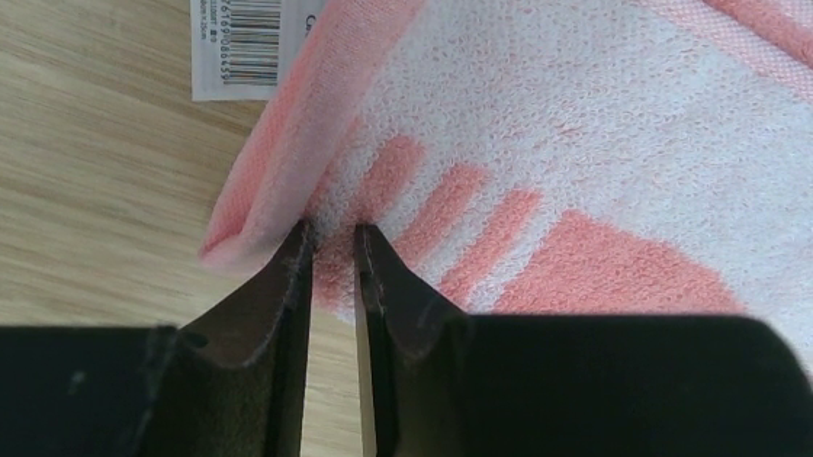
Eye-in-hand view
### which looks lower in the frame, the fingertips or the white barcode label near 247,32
The fingertips are lower in the frame.

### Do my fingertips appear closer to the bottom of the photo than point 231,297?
No.

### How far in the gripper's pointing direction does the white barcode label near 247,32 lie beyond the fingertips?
Looking down the gripper's axis, the fingertips are behind the white barcode label near 247,32 by 2.2 centimetres.

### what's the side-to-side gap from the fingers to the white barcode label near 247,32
Laterally, the white barcode label near 247,32 lies away from the gripper tips by 1.9 centimetres to the left.

